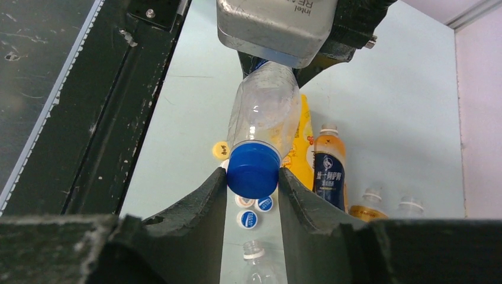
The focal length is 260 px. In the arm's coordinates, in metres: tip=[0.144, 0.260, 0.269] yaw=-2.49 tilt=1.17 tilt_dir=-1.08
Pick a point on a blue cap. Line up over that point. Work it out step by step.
Blue cap: pixel (255, 161)
Spot straight below the gripper: (251, 172)
Gap right in the picture ≈ -0.002 m
Gap up in the picture ≈ 0.005 m
Picture right, in the arm's axes = (cos(yaw), sin(yaw)) = (cos(-2.49), sin(-2.49)) = (-0.795, -0.606)
Picture up, in the arm's axes = (-sin(yaw), cos(yaw)) = (0.606, -0.795)
Move = gap right * picture right + gap up * picture up = -0.002 * (-0.795, -0.606) + 0.005 * (0.606, -0.795) = (0.005, -0.003) m
Goal = tip + move = (0.144, 0.260) + (0.005, -0.003) = (0.149, 0.257) m
Distance to move = sqrt(0.005^2 + (-0.003)^2) = 0.006 m
Lined up before moving (within 0.02 m)? 0.006 < 0.02, so yes
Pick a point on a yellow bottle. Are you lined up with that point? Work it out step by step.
Yellow bottle: pixel (328, 144)
Spot straight below the gripper: (251, 172)
Gap right in the picture ≈ 0.210 m
Gap up in the picture ≈ 0.085 m
Picture right, in the arm's axes = (cos(yaw), sin(yaw)) = (cos(-2.49), sin(-2.49)) = (-0.795, -0.606)
Picture up, in the arm's axes = (-sin(yaw), cos(yaw)) = (0.606, -0.795)
Move = gap right * picture right + gap up * picture up = 0.210 * (-0.795, -0.606) + 0.085 * (0.606, -0.795) = (-0.115, -0.195) m
Goal = tip + move = (0.144, 0.260) + (-0.115, -0.195) = (0.029, 0.065) m
Distance to move = sqrt((-0.115)^2 + (-0.195)^2) = 0.226 m
Lined up (within 0.02 m)? 0.226 >= 0.02, so no
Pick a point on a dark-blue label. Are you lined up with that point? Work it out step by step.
Dark-blue label: pixel (328, 167)
Spot straight below the gripper: (251, 172)
Gap right in the picture ≈ 0.205 m
Gap up in the picture ≈ 0.046 m
Picture right, in the arm's axes = (cos(yaw), sin(yaw)) = (cos(-2.49), sin(-2.49)) = (-0.795, -0.606)
Picture up, in the arm's axes = (-sin(yaw), cos(yaw)) = (0.606, -0.795)
Move = gap right * picture right + gap up * picture up = 0.205 * (-0.795, -0.606) + 0.046 * (0.606, -0.795) = (-0.135, -0.161) m
Goal = tip + move = (0.144, 0.260) + (-0.135, -0.161) = (0.009, 0.099) m
Distance to move = sqrt((-0.135)^2 + (-0.161)^2) = 0.210 m
Lined up (within 0.02 m)? 0.210 >= 0.02, so no
